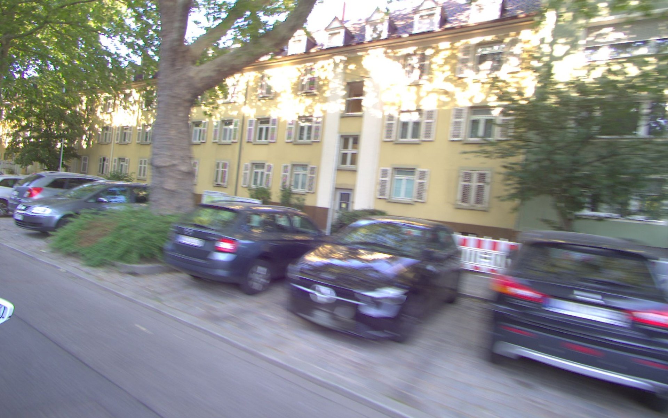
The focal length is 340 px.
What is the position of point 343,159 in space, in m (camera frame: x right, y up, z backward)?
(0.50, 3.50, -21.12)

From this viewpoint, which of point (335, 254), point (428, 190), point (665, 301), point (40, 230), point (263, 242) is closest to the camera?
point (665, 301)

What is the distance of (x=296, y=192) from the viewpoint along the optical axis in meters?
21.0

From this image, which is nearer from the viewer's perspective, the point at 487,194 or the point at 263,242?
the point at 263,242

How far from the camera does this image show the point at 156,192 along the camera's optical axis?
8.26 m

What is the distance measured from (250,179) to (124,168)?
1565 cm

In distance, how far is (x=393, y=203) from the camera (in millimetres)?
17753

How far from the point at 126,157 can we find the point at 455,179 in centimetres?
2903

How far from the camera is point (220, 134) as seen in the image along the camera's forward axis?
82.0ft

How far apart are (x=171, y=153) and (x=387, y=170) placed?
11738 mm

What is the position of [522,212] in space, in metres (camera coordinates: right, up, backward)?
(7.79, 0.24, -14.34)

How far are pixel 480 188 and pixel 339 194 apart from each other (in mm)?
7553

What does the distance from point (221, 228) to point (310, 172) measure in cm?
1540

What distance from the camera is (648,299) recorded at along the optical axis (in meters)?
3.07

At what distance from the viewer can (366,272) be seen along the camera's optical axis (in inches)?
168

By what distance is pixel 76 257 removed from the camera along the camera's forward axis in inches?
278

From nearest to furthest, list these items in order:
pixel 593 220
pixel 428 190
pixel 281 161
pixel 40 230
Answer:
pixel 40 230 < pixel 593 220 < pixel 428 190 < pixel 281 161

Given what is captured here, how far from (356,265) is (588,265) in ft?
8.41

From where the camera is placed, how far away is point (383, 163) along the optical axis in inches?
716

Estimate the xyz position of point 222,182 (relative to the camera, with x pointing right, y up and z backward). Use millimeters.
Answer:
(-8042, 2471, -24361)

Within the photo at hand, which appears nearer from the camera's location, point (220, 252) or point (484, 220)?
point (220, 252)

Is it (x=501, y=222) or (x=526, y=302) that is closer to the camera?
(x=526, y=302)

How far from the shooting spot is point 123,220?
7.14m
